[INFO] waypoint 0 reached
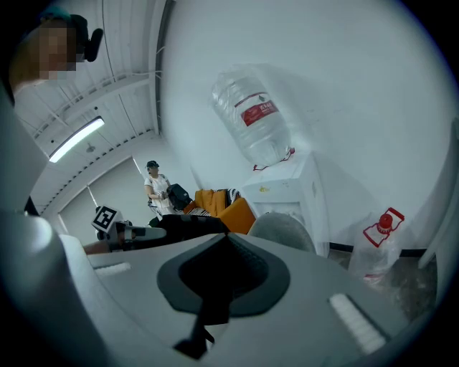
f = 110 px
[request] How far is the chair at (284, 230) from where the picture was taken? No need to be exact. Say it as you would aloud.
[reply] twenty-eight centimetres
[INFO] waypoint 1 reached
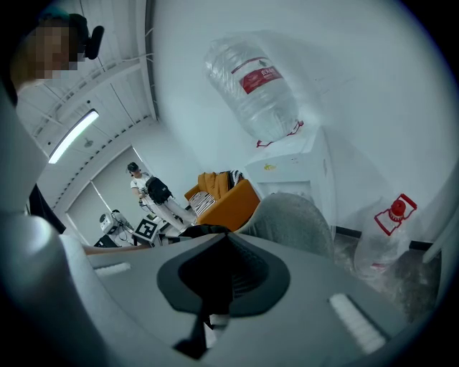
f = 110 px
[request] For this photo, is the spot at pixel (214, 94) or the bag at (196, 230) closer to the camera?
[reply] the bag at (196, 230)
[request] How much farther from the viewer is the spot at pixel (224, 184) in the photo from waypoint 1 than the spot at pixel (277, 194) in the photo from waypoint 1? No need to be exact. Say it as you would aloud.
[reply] ninety-six centimetres
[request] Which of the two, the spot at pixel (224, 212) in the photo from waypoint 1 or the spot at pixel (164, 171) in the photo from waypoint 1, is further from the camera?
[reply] the spot at pixel (164, 171) in the photo from waypoint 1
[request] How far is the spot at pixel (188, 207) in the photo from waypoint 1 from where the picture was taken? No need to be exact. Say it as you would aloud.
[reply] two hundred eighty-five centimetres
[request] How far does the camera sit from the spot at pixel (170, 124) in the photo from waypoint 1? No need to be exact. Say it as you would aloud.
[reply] two hundred five centimetres
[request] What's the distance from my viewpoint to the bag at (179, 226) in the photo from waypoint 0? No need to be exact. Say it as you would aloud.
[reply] twenty-five centimetres
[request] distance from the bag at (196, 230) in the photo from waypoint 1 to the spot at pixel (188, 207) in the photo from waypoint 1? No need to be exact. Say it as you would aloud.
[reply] two hundred seventy-three centimetres
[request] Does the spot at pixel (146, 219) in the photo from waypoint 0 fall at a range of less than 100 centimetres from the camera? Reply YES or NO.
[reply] NO
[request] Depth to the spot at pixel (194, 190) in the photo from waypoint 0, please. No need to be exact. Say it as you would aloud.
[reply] two hundred seventy-three centimetres
